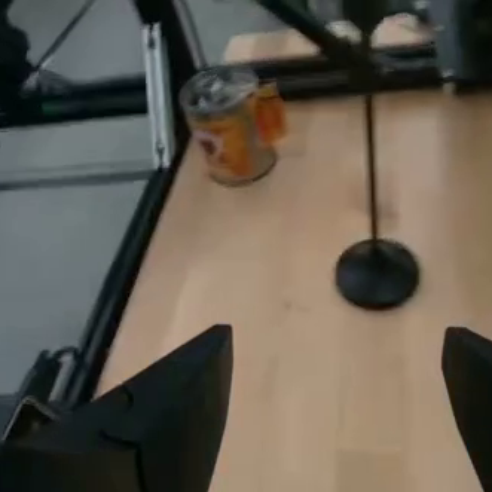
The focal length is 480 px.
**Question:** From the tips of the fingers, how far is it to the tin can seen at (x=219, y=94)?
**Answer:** It measures 38.8 cm.

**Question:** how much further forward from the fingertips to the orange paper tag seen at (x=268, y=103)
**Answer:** I'd say 37.4 cm.

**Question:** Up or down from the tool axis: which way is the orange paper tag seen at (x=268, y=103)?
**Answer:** You'd move up.

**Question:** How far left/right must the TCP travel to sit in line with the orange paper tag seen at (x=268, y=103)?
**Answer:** Best guess: 3.9 cm left.

